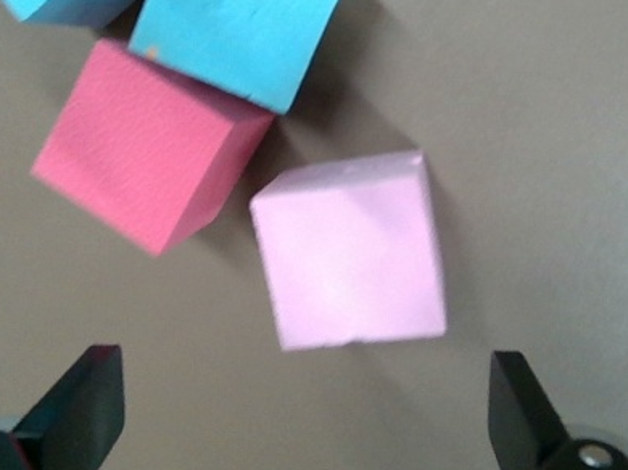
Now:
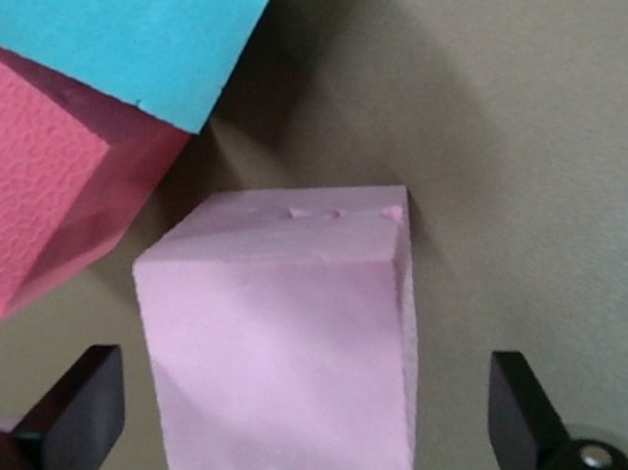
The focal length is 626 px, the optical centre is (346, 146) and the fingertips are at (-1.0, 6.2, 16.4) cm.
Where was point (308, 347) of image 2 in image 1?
[369, 242]
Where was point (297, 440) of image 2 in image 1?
[367, 307]
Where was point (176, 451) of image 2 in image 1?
[286, 327]
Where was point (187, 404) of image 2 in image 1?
[293, 292]
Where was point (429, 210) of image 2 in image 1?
[438, 165]
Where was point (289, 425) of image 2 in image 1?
[361, 298]
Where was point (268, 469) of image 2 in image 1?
[349, 331]
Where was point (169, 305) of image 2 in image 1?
[277, 224]
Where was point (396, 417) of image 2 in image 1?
[431, 284]
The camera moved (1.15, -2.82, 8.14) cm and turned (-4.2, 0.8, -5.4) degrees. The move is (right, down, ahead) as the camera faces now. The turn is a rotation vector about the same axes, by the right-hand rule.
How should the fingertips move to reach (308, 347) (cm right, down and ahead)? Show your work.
Same point in image 1: (369, 242)
Lens distortion: small
With the camera's turn undone = (369, 242) rotated by (4.2, -0.8, 5.4) degrees = (353, 197)
Shift in y = 197 - 347 = -150 px
Pixels from centre = 197 - 146 = 51 px
Depth = (focal length · move down - pixels from centre · move ahead) / shift = (626 · (-2.82) - 51 · 8.14) / (-150) = (-1765.32 - 415.14) / (-150) = -2180.46 / (-150) = 14.5 cm
Right of the camera = (x - centre x) · depth / focal length = (308 - 346) · 14.5 / 626 = -0.9 cm
Down from the camera = (y - centre y) · depth / focal length = (347 - 146) · 14.5 / 626 = 4.7 cm
From the fingertips = (right, down, depth) - fingertips = (-0.9, 4.7, 14.5) - (-1.0, 6.2, 16.4) = (0.1, -1.5, -1.9) cm
Is that point where the fingertips would close? maybe
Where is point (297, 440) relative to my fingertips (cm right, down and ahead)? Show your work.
Same point in image 1: (367, 307)
Lens distortion: small
With the camera's turn undone = (367, 307) rotated by (4.2, -0.8, 5.4) degrees = (345, 260)
Shift in y = 260 - 440 = -180 px
Pixels from centre = 260 - 146 = 114 px
Depth = (focal length · move down - pixels from centre · move ahead) / shift = (626 · (-2.82) - 114 · 8.14) / (-180) = (-1765.32 - 927.96) / (-180) = -2693.28 / (-180) = 15.0 cm
Right of the camera = (x - centre x) · depth / focal length = (297 - 346) · 15.0 / 626 = -1.2 cm
Down from the camera = (y - centre y) · depth / focal length = (440 - 146) · 15.0 / 626 = 7.0 cm
From the fingertips = (right, down, depth) - fingertips = (-1.2, 7.0, 15.0) - (-1.0, 6.2, 16.4) = (-0.2, 0.8, -1.4) cm
Is that point where the fingertips would close? yes
